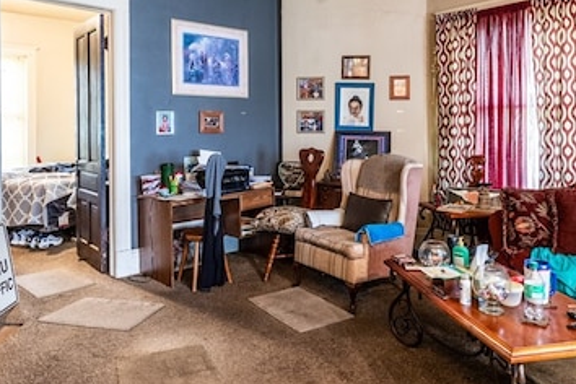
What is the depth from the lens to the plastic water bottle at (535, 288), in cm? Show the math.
Opposite edges: (537, 260), (537, 325)
Physical span across the line of sight ≈ 28.5 cm
Span in pixels = 325 - 260 = 65 px
Focal length ≈ 470 px
Depth = focal length · physical span / span in pixels = 470 · 28.5 / 65 = 206.1 cm
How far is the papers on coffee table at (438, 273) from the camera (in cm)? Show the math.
Opposite edges: (423, 273), (461, 272)
Physical span across the line of sight ≈ 19.5 cm
Span in pixels = √((461 - 423)² + (273 - 272)²) = 38 px
Depth = focal length · physical span / span in pixels = 470 · 19.5 / 38 = 241.2 cm
